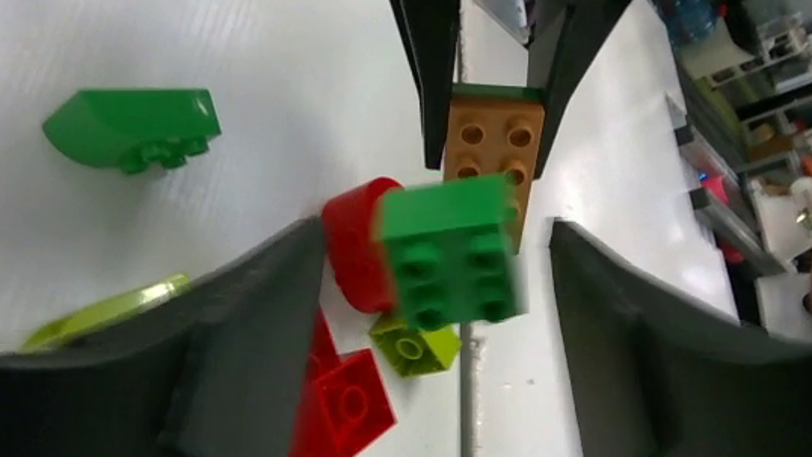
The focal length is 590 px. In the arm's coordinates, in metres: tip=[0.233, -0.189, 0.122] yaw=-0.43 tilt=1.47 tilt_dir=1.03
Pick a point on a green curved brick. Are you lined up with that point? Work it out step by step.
Green curved brick: pixel (129, 131)
Spot straight below the gripper: (434, 237)
Error right in the picture: about -0.051 m
Error up in the picture: about 0.050 m
Picture right, in the arm's axes = (cos(yaw), sin(yaw)) = (cos(-0.43), sin(-0.43)) = (0.909, -0.417)
Picture up, in the arm's axes = (-sin(yaw), cos(yaw)) = (0.417, 0.909)
Move = error right * picture right + error up * picture up = -0.051 * (0.909, -0.417) + 0.050 * (0.417, 0.909) = (-0.026, 0.067) m
Target = tip + move = (0.233, -0.189) + (-0.026, 0.067) = (0.207, -0.122) m
Distance to move = sqrt((-0.026)^2 + 0.067^2) = 0.072 m
Lined up (within 0.02 m)? 0.072 >= 0.02, so no
